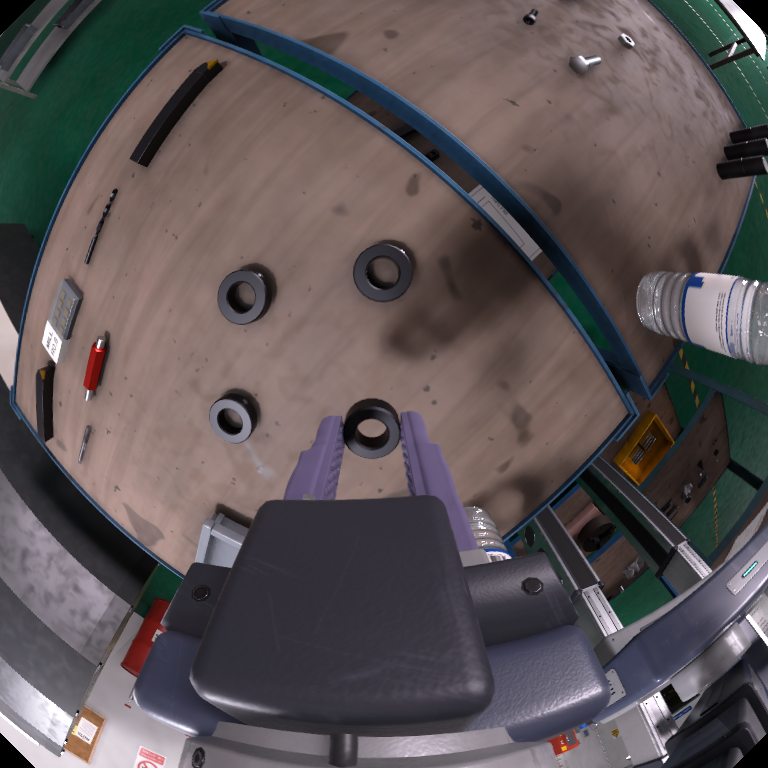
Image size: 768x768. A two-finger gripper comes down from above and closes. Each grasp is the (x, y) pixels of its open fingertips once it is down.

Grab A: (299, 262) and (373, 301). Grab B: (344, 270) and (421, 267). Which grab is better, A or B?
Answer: B

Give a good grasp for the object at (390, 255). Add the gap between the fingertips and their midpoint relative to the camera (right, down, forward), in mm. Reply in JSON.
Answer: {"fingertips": [[344, 254], [420, 294]], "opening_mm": 63, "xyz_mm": [-1, -80, 218]}

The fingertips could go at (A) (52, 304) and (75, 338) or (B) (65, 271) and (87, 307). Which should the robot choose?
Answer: A

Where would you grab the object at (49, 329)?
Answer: [[52, 305], [75, 338]]

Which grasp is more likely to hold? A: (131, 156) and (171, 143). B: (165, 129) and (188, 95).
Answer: A

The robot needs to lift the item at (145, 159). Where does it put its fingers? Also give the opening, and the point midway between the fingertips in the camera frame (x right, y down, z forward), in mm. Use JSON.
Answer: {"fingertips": [[159, 107], [188, 126]], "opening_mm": 58, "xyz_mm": [-191, -243, 161]}

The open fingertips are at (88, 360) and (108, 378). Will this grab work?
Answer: Yes

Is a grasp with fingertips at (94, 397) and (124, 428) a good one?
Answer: No

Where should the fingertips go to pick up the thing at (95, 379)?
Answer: [[83, 363], [114, 379]]

